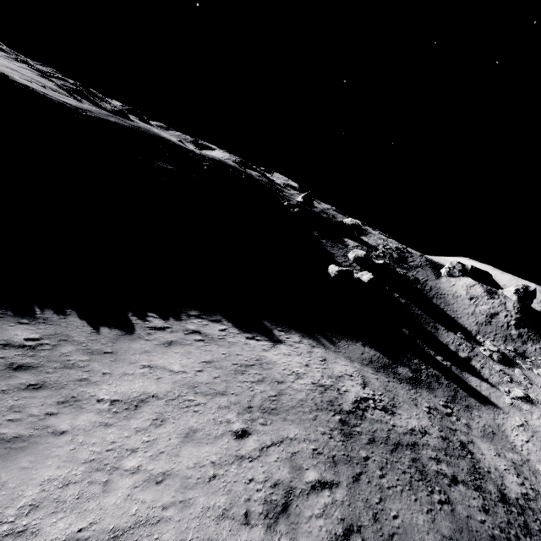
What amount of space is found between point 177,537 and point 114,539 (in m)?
1.48

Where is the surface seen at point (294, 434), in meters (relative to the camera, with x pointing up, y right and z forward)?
(-7.12, 1.05, 11.77)

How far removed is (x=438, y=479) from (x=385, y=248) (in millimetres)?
37969

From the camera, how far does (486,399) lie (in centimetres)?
2628

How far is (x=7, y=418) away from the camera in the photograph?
781 centimetres

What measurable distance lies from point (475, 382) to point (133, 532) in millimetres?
32864

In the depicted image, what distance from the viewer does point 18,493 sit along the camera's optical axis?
6.57 metres

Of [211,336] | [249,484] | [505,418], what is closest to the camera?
[249,484]

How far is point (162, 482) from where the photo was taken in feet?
26.1

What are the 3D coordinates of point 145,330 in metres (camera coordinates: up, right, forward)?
(-3.08, -6.35, 13.77)

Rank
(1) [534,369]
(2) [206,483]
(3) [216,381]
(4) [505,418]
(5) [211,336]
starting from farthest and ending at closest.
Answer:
(1) [534,369] > (4) [505,418] > (5) [211,336] > (3) [216,381] > (2) [206,483]

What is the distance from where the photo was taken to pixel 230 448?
9852 mm

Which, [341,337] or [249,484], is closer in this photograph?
[249,484]

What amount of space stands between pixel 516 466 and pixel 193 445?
79.2 ft

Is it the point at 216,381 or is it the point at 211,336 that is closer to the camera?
the point at 216,381

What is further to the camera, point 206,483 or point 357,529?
point 357,529

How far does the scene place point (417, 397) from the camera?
2166cm

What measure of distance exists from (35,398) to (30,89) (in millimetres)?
35962

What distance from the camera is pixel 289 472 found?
10000mm

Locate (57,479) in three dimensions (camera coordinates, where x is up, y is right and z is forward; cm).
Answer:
(-549, -560, 709)

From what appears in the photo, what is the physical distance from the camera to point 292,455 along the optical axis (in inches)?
423

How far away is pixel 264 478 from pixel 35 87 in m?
44.6

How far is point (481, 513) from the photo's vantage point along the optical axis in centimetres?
1293
